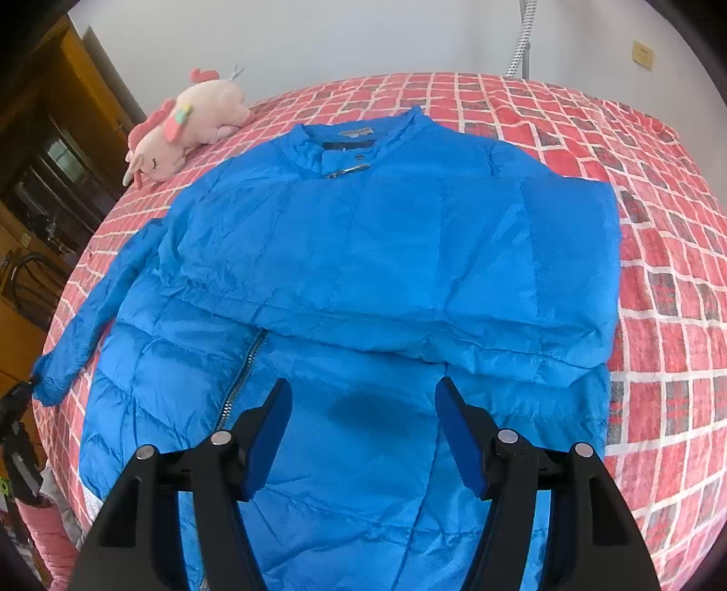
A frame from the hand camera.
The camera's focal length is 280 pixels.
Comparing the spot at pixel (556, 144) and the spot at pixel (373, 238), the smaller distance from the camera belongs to the spot at pixel (373, 238).
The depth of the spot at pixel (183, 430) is 6 inches.
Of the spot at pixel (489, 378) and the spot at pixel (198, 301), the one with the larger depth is the spot at pixel (198, 301).
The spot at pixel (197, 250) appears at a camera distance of 9 inches.
